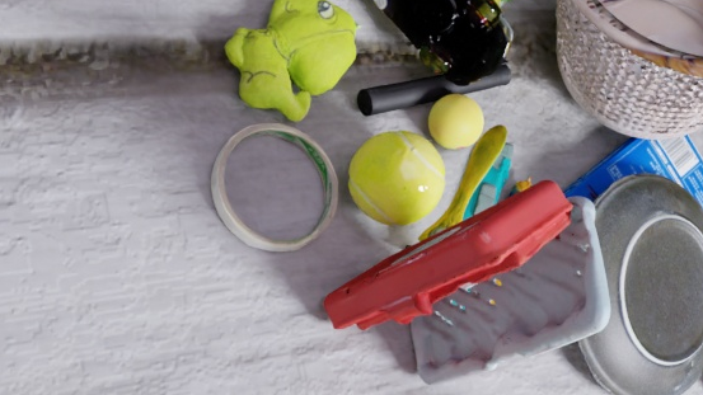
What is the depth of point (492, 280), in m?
0.665
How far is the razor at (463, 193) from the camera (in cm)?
83.4
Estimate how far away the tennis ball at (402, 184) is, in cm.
79.0
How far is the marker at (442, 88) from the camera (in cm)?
85.7
